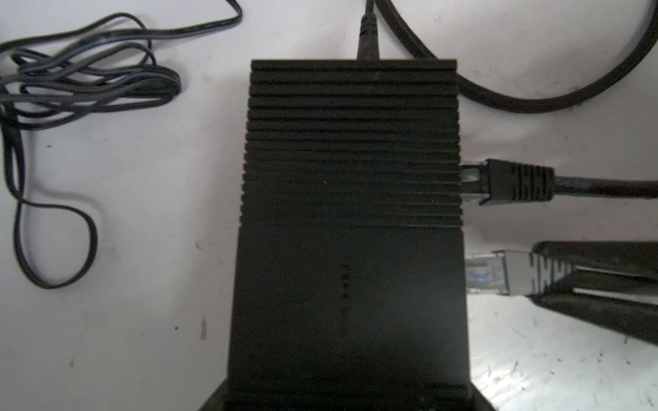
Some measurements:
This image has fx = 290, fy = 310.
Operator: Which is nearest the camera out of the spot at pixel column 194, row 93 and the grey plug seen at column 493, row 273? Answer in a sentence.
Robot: In the depth comparison of the spot at pixel column 194, row 93 and the grey plug seen at column 493, row 273, the closer one is the grey plug seen at column 493, row 273.
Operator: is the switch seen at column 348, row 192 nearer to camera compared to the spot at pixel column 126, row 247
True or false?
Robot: true
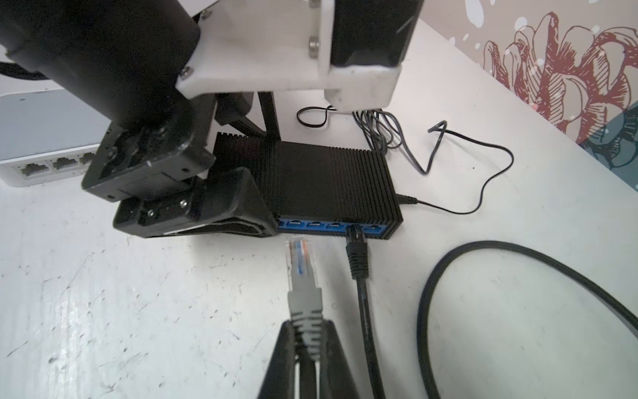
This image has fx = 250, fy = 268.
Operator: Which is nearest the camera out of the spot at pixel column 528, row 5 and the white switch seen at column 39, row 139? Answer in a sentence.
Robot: In the depth comparison of the spot at pixel column 528, row 5 and the white switch seen at column 39, row 139, the closer one is the white switch seen at column 39, row 139.
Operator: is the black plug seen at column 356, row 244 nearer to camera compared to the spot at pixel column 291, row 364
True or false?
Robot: false
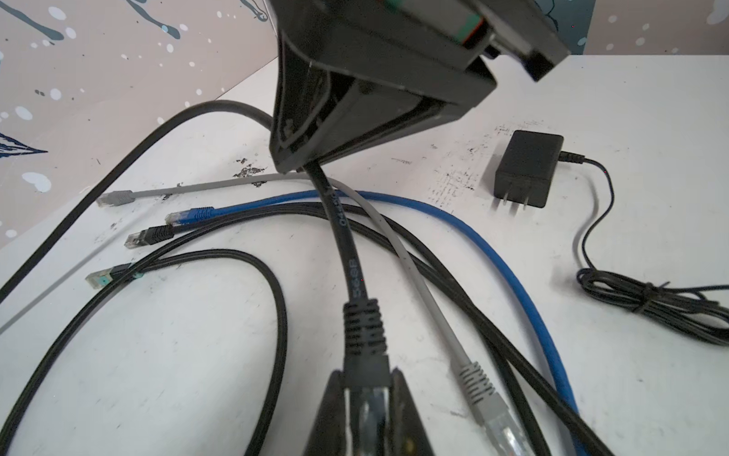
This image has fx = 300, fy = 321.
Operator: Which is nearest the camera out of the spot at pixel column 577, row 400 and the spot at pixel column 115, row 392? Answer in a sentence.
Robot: In the depth comparison of the spot at pixel column 577, row 400 and the spot at pixel column 115, row 392, the closer one is the spot at pixel column 577, row 400.
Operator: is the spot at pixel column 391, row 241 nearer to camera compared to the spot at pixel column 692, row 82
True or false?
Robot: true
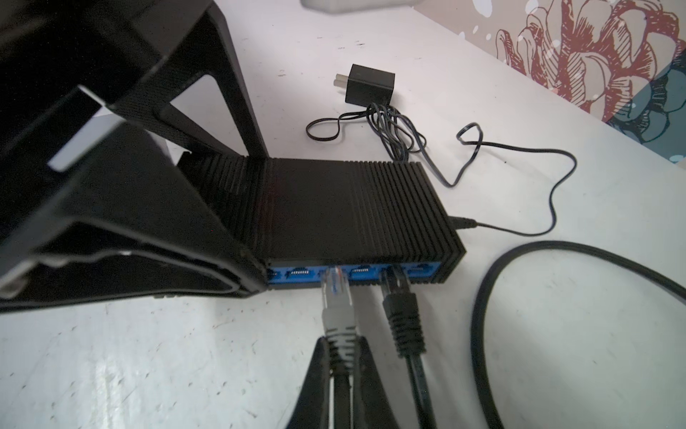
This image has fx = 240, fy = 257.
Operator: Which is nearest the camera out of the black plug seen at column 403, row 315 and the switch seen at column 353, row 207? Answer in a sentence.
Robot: In the depth comparison of the black plug seen at column 403, row 315 and the switch seen at column 353, row 207, the closer one is the black plug.
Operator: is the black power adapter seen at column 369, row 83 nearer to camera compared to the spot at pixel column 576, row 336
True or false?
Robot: false
